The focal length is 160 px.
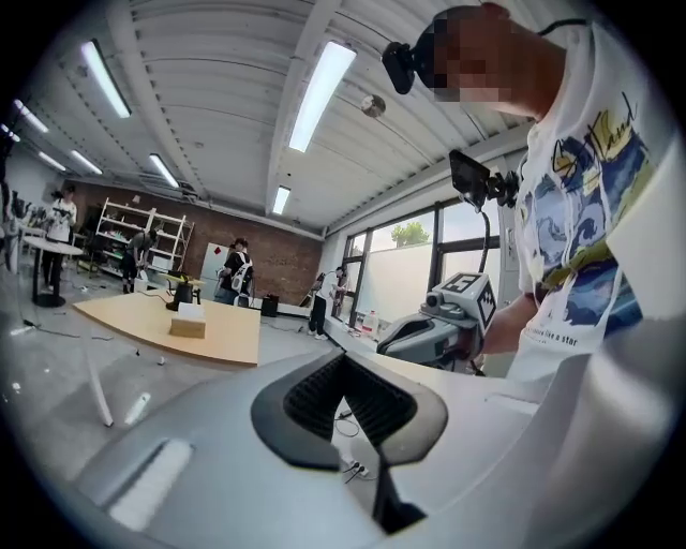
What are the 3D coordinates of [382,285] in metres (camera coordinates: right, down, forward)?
(0.706, 0.238, 2.836)

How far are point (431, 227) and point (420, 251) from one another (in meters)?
0.382

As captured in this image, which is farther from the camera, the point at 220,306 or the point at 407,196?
the point at 407,196

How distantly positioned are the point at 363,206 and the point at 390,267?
4.444 ft

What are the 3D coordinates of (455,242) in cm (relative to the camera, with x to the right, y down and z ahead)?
(135.7, -35.9, 171.1)

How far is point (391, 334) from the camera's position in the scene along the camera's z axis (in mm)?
205

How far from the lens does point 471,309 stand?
0.556 feet

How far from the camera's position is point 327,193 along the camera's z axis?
2953mm

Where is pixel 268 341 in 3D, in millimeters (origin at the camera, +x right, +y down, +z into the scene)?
(-1265, 1181, 2498)

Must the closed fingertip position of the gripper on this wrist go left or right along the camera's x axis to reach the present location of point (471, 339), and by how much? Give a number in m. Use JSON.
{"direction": "right", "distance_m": 0.155}

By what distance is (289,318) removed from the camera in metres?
4.288

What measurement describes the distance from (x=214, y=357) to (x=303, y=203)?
3.587 meters

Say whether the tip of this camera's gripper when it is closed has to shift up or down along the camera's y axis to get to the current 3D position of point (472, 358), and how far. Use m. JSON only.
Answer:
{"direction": "down", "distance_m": 0.063}

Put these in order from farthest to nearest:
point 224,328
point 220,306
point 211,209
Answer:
point 211,209 > point 220,306 > point 224,328

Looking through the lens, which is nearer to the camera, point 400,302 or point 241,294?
point 241,294

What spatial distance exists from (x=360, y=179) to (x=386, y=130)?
987 mm

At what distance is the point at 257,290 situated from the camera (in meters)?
4.288

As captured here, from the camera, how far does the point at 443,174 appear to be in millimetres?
1598

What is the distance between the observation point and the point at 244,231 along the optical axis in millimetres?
4057

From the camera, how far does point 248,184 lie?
2987 millimetres

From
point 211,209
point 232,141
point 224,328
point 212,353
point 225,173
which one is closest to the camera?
point 212,353

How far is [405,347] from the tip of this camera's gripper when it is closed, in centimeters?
8.7

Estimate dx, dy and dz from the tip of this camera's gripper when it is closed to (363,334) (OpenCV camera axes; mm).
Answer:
(355, 1001, 2541)

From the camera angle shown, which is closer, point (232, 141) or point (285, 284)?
point (232, 141)

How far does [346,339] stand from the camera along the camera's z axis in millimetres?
2807

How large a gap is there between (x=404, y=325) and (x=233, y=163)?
11.636ft

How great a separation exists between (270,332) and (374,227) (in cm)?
304.9
